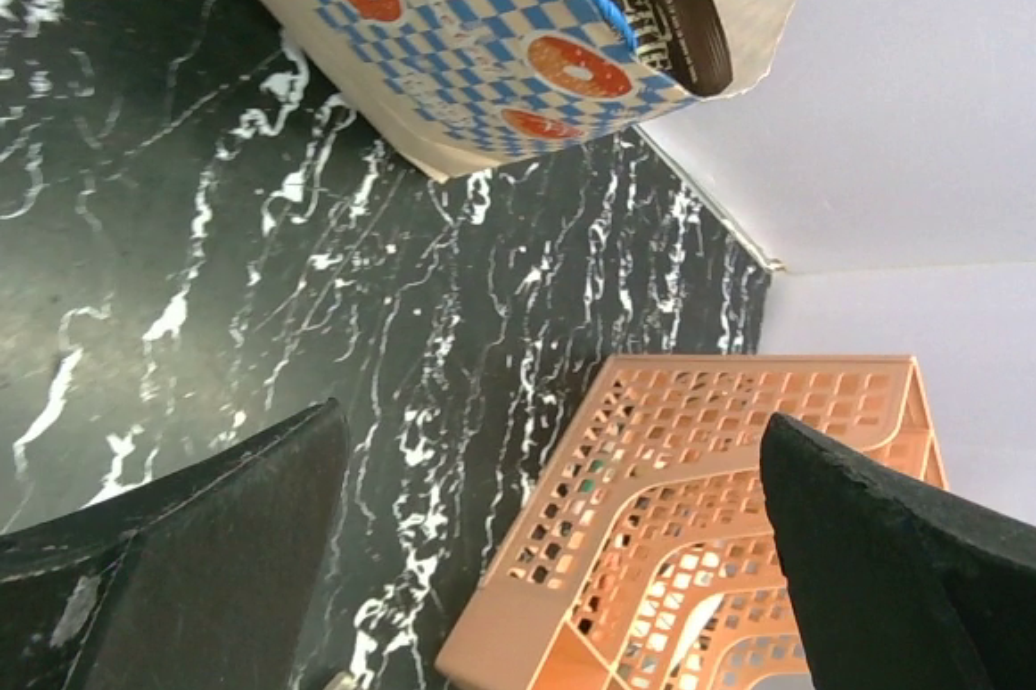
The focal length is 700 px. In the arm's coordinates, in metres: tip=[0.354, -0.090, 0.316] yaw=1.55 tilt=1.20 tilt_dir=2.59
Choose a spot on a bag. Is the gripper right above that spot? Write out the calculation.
Bag: at (409, 9)
Where the gripper would land: (65, 393)
Offset right in the image: about 0.072 m
Offset up in the image: about 0.167 m
Image right, in the arm's axes = (cos(yaw), sin(yaw)) = (cos(1.55), sin(1.55)) = (0.021, 1.000)
Image up, in the arm's axes = (-sin(yaw), cos(yaw)) = (-1.000, 0.021)
Move = offset right * image right + offset up * image up = 0.072 * (0.021, 1.000) + 0.167 * (-1.000, 0.021) = (-0.165, 0.076) m
New position = tip + move = (0.354, -0.090) + (-0.165, 0.076) = (0.189, -0.014) m
Distance to move = sqrt((-0.165)^2 + 0.076^2) = 0.182 m
Lined up (within 0.02 m)? 0.182 >= 0.02, so no
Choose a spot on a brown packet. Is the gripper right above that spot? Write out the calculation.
Brown packet: at (669, 18)
Where the gripper would land: (65, 393)
Offset right in the image: about 0.140 m
Offset up in the image: about 0.163 m
Image right, in the arm's axes = (cos(yaw), sin(yaw)) = (cos(1.55), sin(1.55)) = (0.021, 1.000)
Image up, in the arm's axes = (-sin(yaw), cos(yaw)) = (-1.000, 0.021)
Move = offset right * image right + offset up * image up = 0.140 * (0.021, 1.000) + 0.163 * (-1.000, 0.021) = (-0.160, 0.143) m
New position = tip + move = (0.354, -0.090) + (-0.160, 0.143) = (0.194, 0.053) m
Distance to move = sqrt((-0.160)^2 + 0.143^2) = 0.215 m
Lined up (within 0.02 m)? 0.215 >= 0.02, so no
